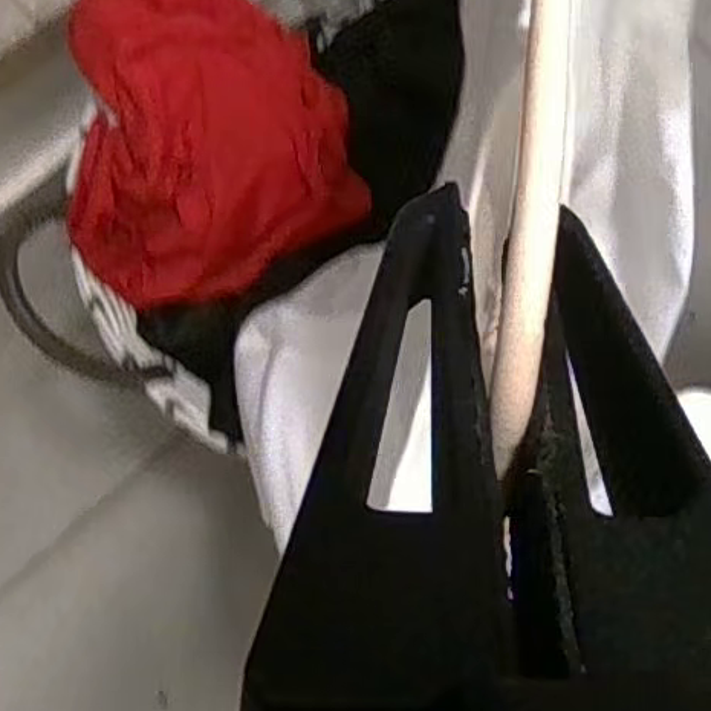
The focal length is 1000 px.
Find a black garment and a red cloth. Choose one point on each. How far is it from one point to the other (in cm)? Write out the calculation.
Black garment: pixel (392, 52), depth ~ 65.2 cm
Red cloth: pixel (222, 187), depth ~ 58.7 cm
Gap across the image ~ 13.6 cm
Depth gap = 65.2 - 58.7 = 6.5 cm
Total distance = sqrt(gap across the image**2 + depth gap**2) = sqrt(13.6**2 + 6.5**2) = 15.1 cm
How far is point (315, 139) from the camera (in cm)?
60.3
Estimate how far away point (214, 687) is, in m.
0.83
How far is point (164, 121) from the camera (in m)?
0.58
